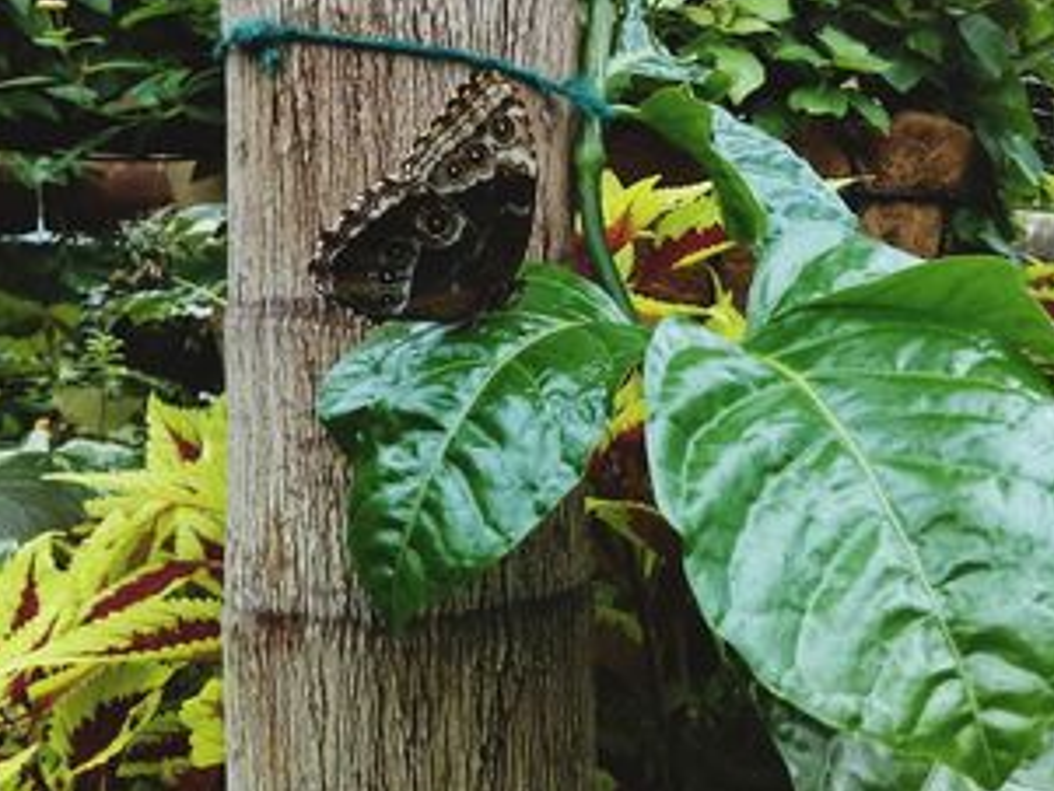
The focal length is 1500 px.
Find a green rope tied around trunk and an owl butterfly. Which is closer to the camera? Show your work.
Green rope tied around trunk: pixel (407, 47), depth ≈ 60.3 cm
Owl butterfly: pixel (439, 218), depth ≈ 52.4 cm
Compare the depths: 52.4 < 60.3
Answer: owl butterfly
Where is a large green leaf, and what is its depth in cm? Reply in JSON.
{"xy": [894, 523], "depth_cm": 46.4}
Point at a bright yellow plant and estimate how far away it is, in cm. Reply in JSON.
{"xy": [68, 652], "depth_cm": 68.7}
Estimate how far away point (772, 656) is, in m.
0.45
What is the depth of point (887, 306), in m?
0.55
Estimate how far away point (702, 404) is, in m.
0.51
